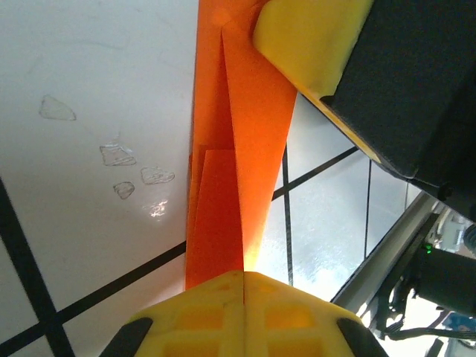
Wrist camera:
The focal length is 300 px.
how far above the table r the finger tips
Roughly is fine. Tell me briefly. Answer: The tool tip's height over the table is 2 cm.
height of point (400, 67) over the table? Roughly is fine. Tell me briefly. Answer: Point (400, 67) is 5 cm above the table.
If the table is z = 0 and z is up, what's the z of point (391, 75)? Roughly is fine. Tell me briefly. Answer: Relative to the table, the height of point (391, 75) is 5 cm.
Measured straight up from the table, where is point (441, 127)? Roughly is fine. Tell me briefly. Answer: Point (441, 127) is 6 cm above the table.
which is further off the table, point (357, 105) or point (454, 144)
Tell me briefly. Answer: Of point (357, 105) and point (454, 144), point (454, 144) is higher.
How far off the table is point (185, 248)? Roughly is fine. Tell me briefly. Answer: Measured up from the table, point (185, 248) is at 0 cm.
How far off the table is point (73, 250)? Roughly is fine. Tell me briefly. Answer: Measured up from the table, point (73, 250) is at 0 cm.
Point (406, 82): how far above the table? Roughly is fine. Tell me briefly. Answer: Measured up from the table, point (406, 82) is at 5 cm.
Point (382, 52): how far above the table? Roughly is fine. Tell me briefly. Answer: Relative to the table, the height of point (382, 52) is 5 cm.
